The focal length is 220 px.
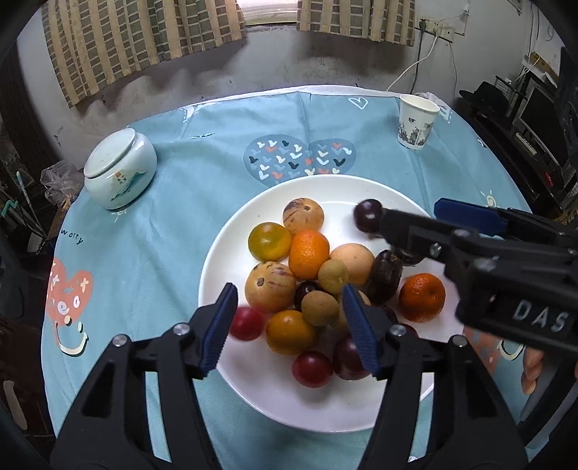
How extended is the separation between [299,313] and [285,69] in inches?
36.87

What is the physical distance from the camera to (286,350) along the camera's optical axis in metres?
0.153

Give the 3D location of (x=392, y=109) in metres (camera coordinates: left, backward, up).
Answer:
(-0.214, -0.375, 0.249)

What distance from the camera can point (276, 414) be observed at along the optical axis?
0.408 feet

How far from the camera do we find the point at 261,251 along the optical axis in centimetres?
19.7

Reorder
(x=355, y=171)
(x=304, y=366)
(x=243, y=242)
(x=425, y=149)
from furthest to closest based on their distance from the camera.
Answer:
(x=425, y=149) → (x=355, y=171) → (x=243, y=242) → (x=304, y=366)

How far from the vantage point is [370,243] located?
0.745 ft

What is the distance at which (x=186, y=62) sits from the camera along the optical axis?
63.9 cm

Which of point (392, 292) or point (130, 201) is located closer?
point (392, 292)

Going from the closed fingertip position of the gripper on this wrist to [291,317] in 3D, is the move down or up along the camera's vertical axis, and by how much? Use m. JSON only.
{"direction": "down", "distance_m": 0.032}

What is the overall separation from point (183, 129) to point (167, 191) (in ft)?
0.547

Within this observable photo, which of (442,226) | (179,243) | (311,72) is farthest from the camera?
(311,72)

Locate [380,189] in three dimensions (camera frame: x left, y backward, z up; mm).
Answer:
(-104, -235, 45)

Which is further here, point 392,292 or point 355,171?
point 355,171

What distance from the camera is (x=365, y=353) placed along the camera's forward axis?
7.0 centimetres

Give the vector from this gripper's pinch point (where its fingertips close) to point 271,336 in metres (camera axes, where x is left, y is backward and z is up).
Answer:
(0.013, -0.024, -0.046)

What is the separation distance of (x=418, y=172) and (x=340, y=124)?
15.5 centimetres

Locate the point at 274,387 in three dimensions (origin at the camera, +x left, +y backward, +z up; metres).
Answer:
(0.012, -0.151, -0.132)

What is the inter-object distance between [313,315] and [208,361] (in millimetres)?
100

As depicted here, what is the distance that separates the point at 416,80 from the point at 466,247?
1129mm

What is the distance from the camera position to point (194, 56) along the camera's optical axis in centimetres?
62.5

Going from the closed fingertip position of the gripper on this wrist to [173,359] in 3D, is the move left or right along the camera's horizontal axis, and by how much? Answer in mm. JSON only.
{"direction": "left", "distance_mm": 37}

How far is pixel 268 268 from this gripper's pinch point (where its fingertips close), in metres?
0.053

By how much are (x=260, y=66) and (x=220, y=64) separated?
0.164 meters

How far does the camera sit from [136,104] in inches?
28.42

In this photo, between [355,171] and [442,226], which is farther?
[355,171]

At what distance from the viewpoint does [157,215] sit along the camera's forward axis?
26.4 cm
